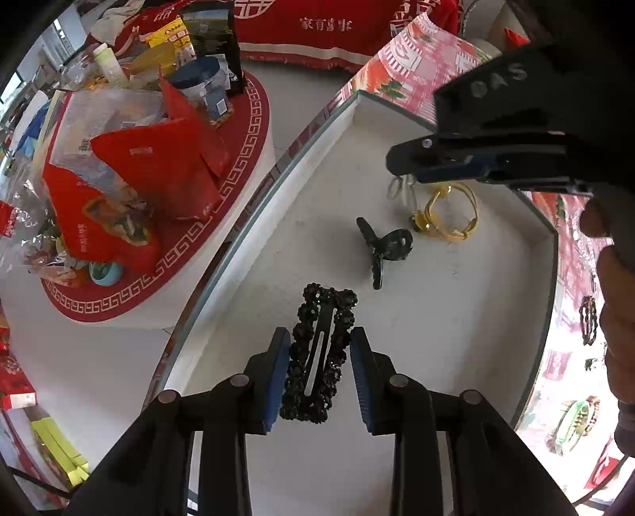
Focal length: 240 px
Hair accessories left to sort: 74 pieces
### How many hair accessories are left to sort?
There are 74 pieces left to sort.

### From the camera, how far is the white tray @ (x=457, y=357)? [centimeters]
13.5 cm

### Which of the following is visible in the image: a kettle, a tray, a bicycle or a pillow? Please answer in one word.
Tray

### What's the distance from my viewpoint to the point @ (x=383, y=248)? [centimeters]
13.1 cm

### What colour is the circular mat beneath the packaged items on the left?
The circular mat is red with a pale patterned border.

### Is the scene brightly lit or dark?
The scene is brightly lit.

